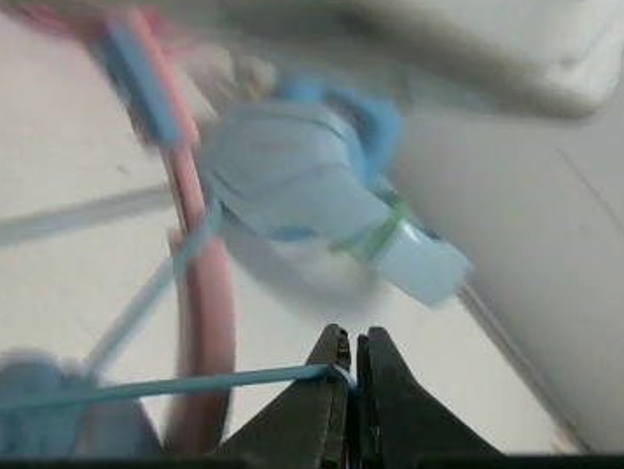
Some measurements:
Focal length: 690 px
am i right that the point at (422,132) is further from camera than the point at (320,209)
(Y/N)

Y

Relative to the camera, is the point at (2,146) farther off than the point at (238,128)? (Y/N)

N

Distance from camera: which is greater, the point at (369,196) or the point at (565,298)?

the point at (565,298)

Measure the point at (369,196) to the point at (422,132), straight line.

approx. 255 mm

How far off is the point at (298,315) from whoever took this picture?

approx. 507 mm

